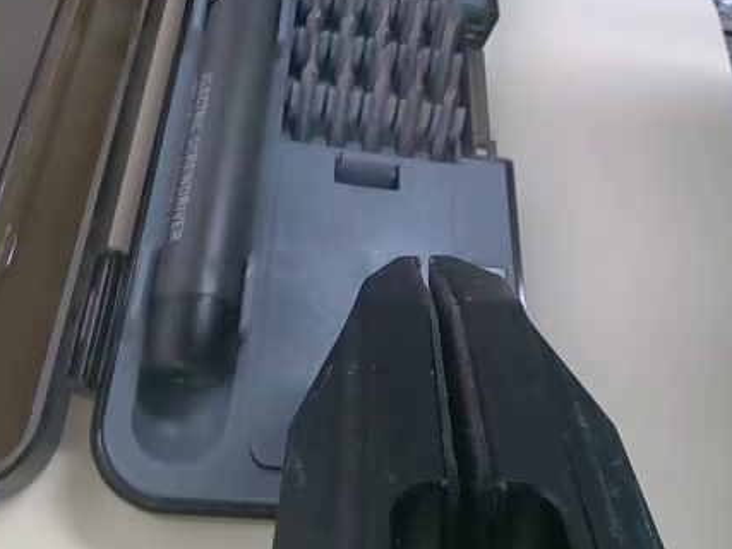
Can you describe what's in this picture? An open tool case lies on a pale surface, with an electric screwdriver in a slot on the left and rows of metal bits held at the top. A smooth grey-blue panel fills the area below the bits. The dark jaws of a gripper reach in from the bottom of the view.
Is the slim driver at [211, 156] in front of pixel [535, 69], as seen from the camera? Answer yes or no. Yes
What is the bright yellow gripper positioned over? The gripper is black, not yellow; it's over an open tool case.
